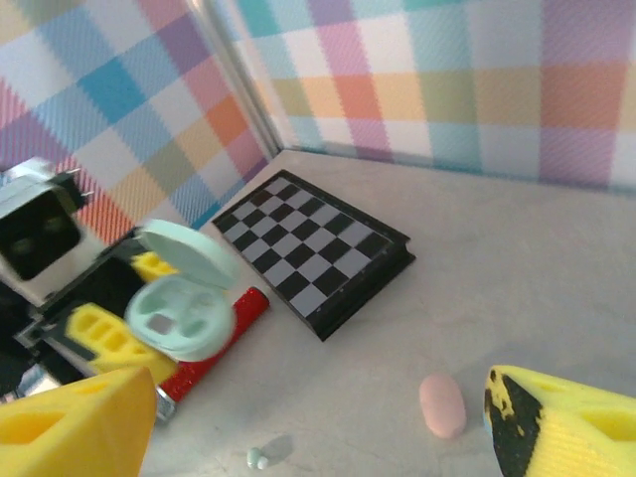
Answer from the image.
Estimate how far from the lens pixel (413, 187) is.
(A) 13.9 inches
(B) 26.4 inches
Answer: B
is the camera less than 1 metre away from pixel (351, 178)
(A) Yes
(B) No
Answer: A
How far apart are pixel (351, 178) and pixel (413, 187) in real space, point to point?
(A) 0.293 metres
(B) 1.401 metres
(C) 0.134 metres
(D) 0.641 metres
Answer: C
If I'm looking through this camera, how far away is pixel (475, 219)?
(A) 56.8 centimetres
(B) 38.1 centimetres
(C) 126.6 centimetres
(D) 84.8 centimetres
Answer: A
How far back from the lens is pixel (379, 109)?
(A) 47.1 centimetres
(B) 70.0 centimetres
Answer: B
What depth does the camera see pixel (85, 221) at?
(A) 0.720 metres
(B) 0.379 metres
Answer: A
